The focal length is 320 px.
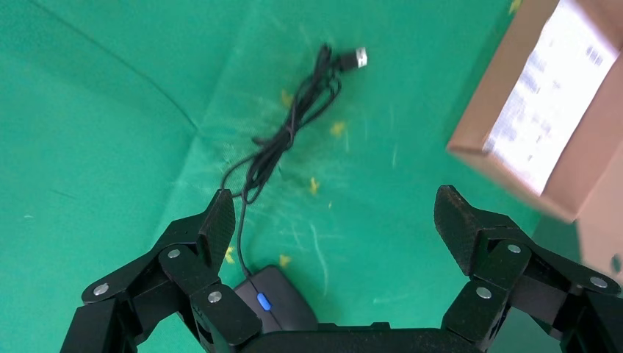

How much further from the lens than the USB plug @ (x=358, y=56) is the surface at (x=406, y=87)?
4.4 centimetres
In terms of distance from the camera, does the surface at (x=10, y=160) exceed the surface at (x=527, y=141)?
no
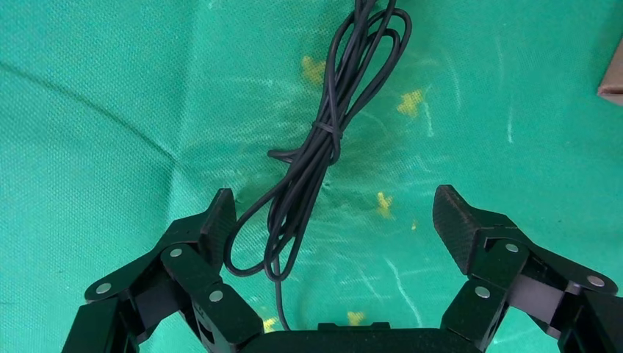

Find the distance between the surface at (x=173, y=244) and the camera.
10.4 centimetres
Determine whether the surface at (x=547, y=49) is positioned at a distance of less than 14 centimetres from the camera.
no
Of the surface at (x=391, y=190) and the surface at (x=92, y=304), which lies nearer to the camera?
the surface at (x=92, y=304)
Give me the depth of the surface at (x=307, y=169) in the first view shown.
30.1 centimetres
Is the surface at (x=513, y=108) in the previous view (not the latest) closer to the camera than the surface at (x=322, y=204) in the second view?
no
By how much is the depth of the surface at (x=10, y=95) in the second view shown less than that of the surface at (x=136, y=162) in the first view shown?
12.1 centimetres
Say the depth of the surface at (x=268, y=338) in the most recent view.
6.8 centimetres
